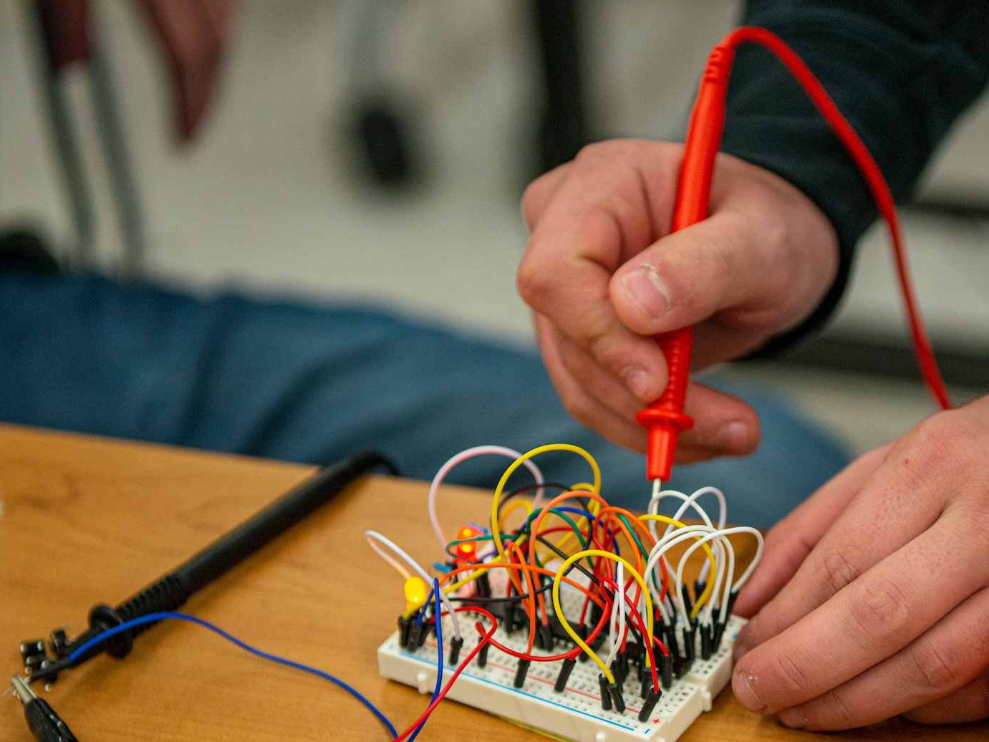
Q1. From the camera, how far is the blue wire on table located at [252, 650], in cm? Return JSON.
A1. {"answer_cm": 51.6}

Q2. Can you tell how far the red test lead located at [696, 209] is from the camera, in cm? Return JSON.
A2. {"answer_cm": 54.8}

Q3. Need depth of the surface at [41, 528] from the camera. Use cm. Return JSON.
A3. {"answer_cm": 57.4}

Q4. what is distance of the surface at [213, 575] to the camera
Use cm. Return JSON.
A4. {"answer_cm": 54.1}

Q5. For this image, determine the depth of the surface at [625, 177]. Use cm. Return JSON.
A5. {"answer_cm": 57.1}

